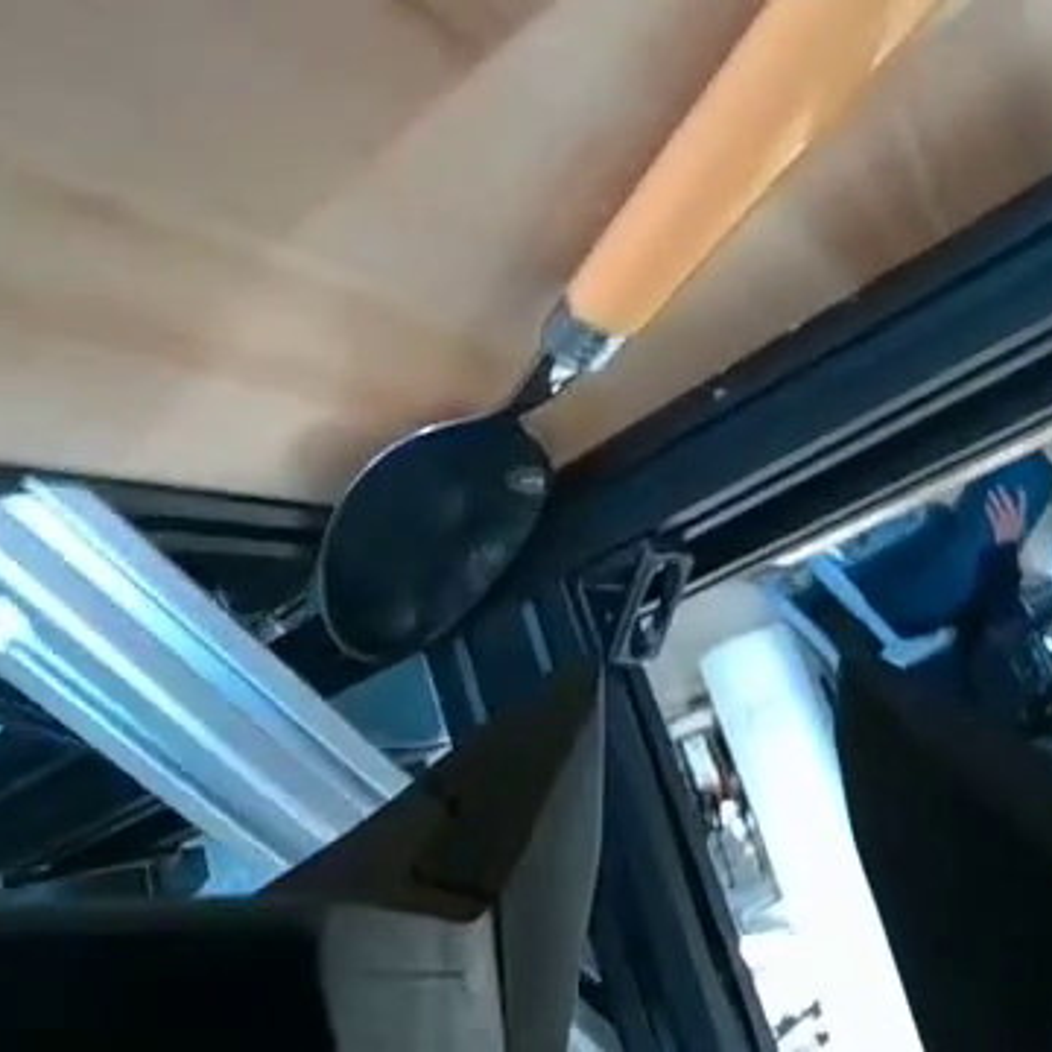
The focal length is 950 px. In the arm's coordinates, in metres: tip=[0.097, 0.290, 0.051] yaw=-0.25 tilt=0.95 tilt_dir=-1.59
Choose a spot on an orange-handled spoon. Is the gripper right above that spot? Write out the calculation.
Orange-handled spoon: pixel (696, 203)
Spot straight below the gripper: (556, 211)
Offset right in the image ≈ 0.016 m
Offset up in the image ≈ 0.008 m
Image right, in the arm's axes = (cos(yaw), sin(yaw)) = (cos(-0.25), sin(-0.25)) = (0.969, -0.247)
Image up, in the arm's axes = (-sin(yaw), cos(yaw)) = (0.247, 0.969)
Move = offset right × image right + offset up × image up = 0.016 × (0.969, -0.247) + 0.008 × (0.247, 0.969) = (0.017, 0.004) m
Goal = tip + move = (0.097, 0.290) + (0.017, 0.004) = (0.114, 0.294) m
Distance to move = √(0.017² + 0.004²) = 0.017 m
Lined up (within 0.02 m)? 0.017 < 0.02, so yes
